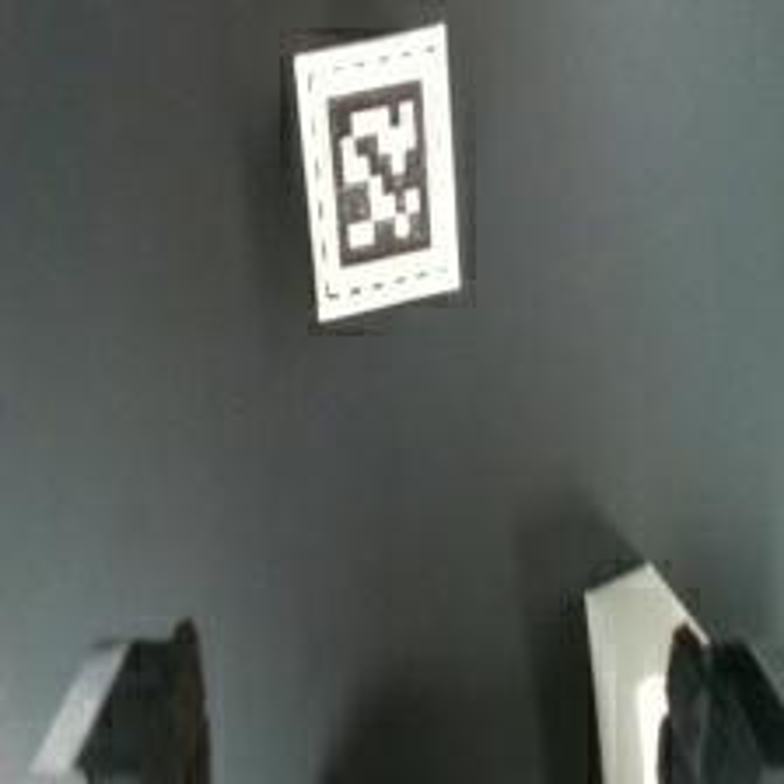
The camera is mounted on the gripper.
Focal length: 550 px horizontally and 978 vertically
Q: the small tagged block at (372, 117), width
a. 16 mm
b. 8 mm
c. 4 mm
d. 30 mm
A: d
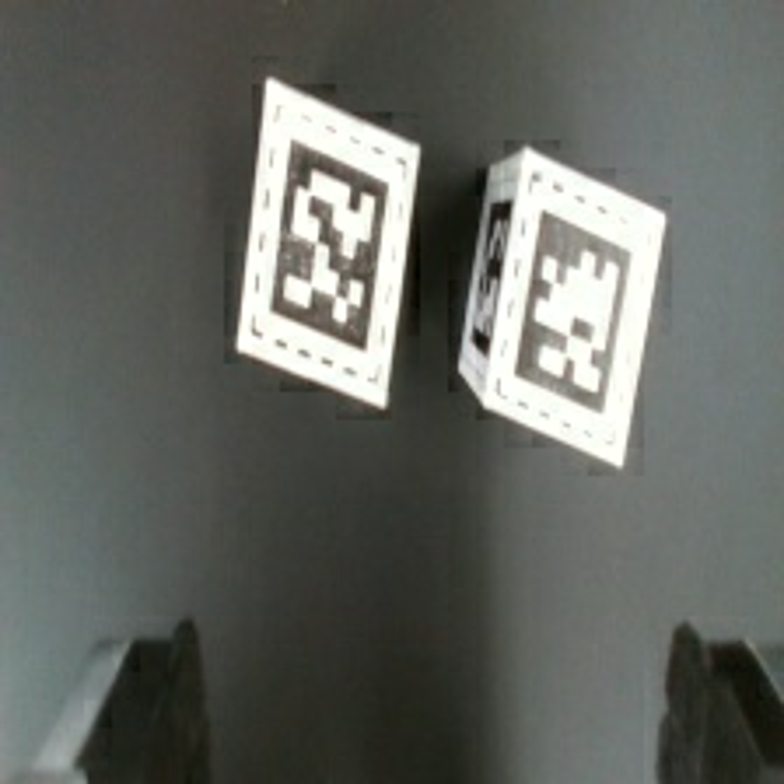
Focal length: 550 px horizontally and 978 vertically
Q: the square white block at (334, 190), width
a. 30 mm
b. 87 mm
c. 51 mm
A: a
